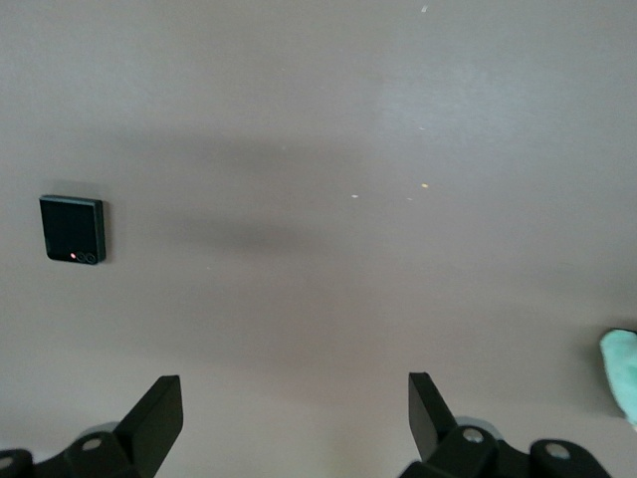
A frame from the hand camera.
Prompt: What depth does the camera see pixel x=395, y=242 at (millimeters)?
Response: Somewhere near 463 millimeters.

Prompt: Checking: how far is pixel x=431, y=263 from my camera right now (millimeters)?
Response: Its depth is about 467 millimeters.

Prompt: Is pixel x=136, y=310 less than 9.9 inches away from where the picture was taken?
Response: no

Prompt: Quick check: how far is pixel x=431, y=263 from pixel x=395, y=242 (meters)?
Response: approx 0.051 meters

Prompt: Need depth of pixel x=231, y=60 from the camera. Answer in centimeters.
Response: I'd say 41.8 centimeters.

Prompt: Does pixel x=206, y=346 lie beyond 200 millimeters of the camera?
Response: yes

